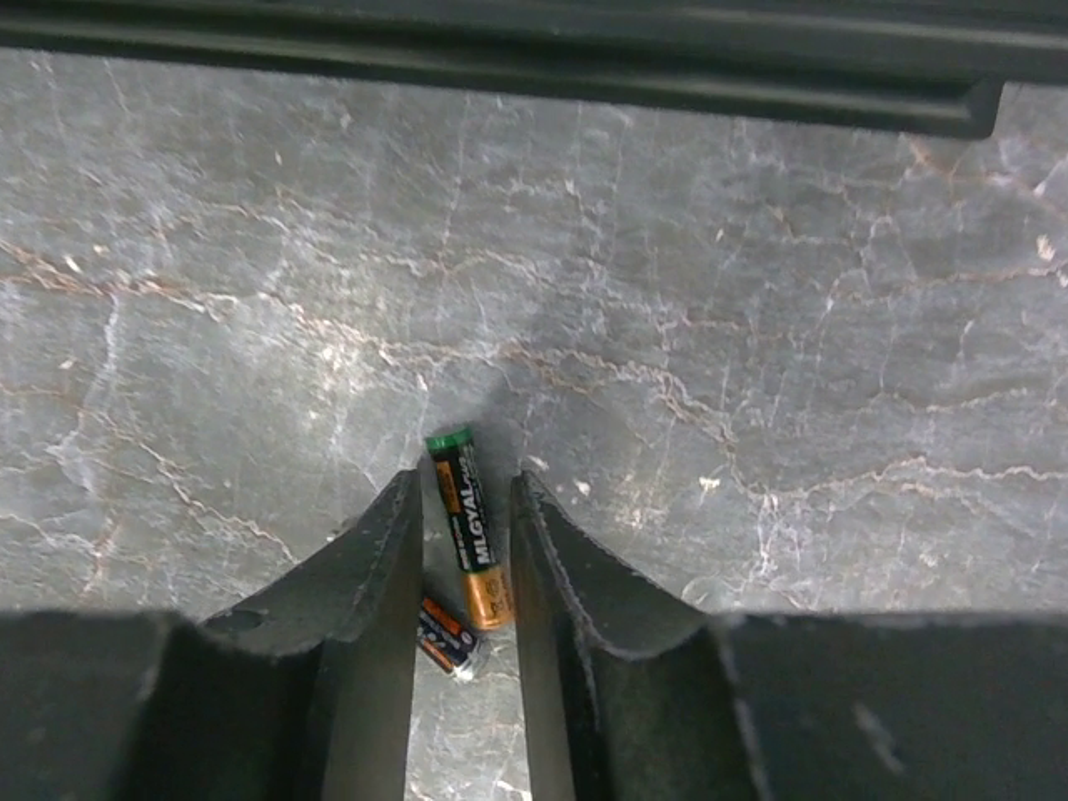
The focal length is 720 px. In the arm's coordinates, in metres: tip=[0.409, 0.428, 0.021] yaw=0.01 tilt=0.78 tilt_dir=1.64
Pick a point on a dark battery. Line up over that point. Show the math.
Dark battery: pixel (449, 449)
Where the gripper would land: (466, 483)
Gap right in the picture ≈ -0.003 m
Gap up in the picture ≈ 0.007 m
Picture right, in the arm's axes = (cos(yaw), sin(yaw)) = (cos(0.01), sin(0.01)) = (1.000, 0.010)
Picture up, in the arm's axes = (-sin(yaw), cos(yaw)) = (-0.010, 1.000)
Move = gap right × picture right + gap up × picture up = -0.003 × (1.000, 0.010) + 0.007 × (-0.010, 1.000) = (-0.003, 0.007) m
Target = tip + move = (0.409, 0.428) + (-0.003, 0.007) = (0.406, 0.435) m
Length of the move = √((-0.003)² + 0.007²) = 0.008 m
Lined up already (within 0.02 m)? 0.008 < 0.02, so yes
